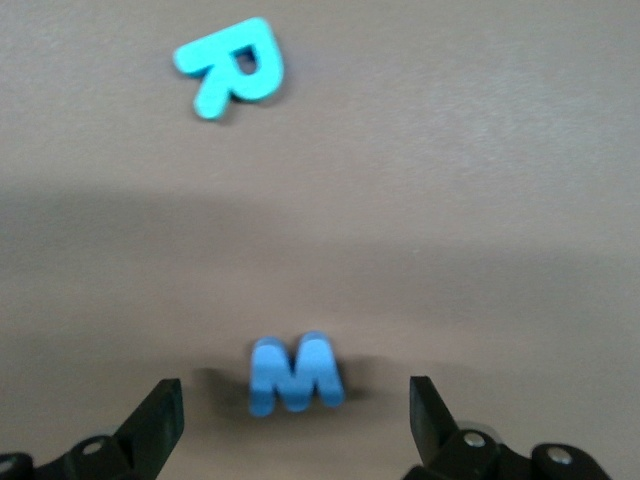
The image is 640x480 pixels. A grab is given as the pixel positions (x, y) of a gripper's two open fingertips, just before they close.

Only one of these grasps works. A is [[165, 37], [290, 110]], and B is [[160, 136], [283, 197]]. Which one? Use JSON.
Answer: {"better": "A", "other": "misses"}

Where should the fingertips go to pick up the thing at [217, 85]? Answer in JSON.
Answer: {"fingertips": [[207, 5], [260, 136]]}

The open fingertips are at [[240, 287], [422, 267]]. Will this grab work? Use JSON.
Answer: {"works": false, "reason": "misses"}

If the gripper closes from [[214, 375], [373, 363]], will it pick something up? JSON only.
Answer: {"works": true}

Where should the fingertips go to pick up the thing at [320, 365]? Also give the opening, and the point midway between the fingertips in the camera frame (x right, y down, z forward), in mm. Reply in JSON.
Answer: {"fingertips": [[291, 311], [297, 424]], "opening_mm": 51, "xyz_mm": [-12, 54, 161]}

